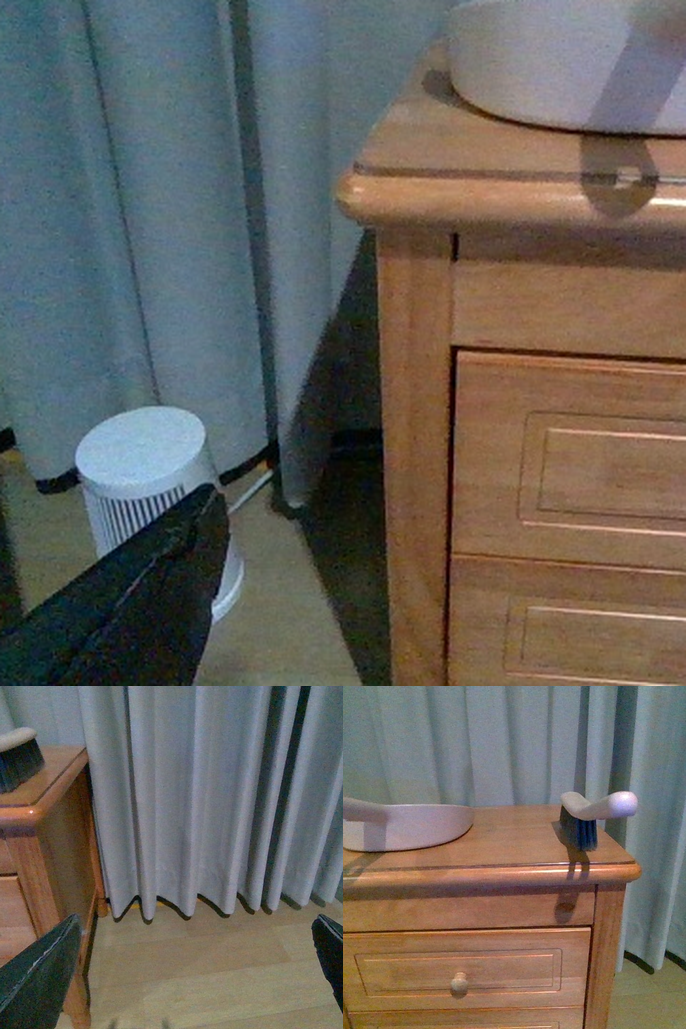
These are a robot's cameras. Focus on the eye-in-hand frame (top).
gripper advance to level with the nightstand @ (x=421, y=462) (millimeters) = 244
gripper translation to the dustpan @ (x=649, y=59) (millimeters; count left and up and forward as positive) = -78, +17, +287
left or right the nightstand @ (x=421, y=462) = left
